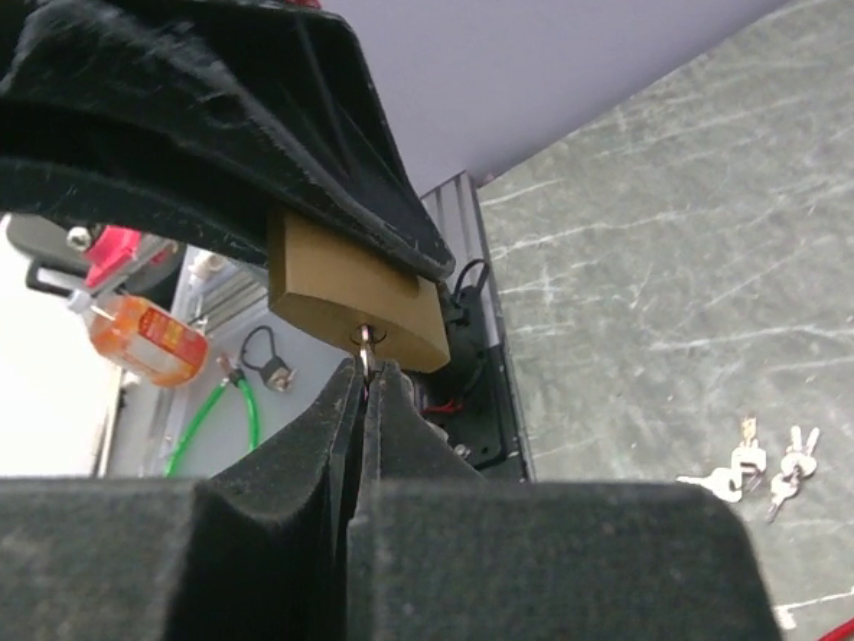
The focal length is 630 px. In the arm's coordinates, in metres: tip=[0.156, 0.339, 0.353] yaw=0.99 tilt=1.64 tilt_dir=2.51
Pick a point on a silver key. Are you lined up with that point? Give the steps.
Silver key: pixel (785, 485)
Going straight down, the gripper lands: below the picture
Offset right in the picture ≈ 0.050 m
Offset up in the picture ≈ 0.094 m
Picture right, in the arm's axes = (cos(yaw), sin(yaw)) = (cos(0.99), sin(0.99)) = (0.549, 0.836)
Picture up, in the arm's axes = (-sin(yaw), cos(yaw)) = (-0.836, 0.549)
Move = offset right × picture right + offset up × picture up = 0.050 × (0.549, 0.836) + 0.094 × (-0.836, 0.549) = (-0.051, 0.093) m
New position = tip + move = (0.156, 0.339) + (-0.051, 0.093) = (0.105, 0.432) m
Length of the move = √((-0.051)² + 0.093²) = 0.106 m
Lined up (within 0.02 m)? 0.106 ≥ 0.02, so no
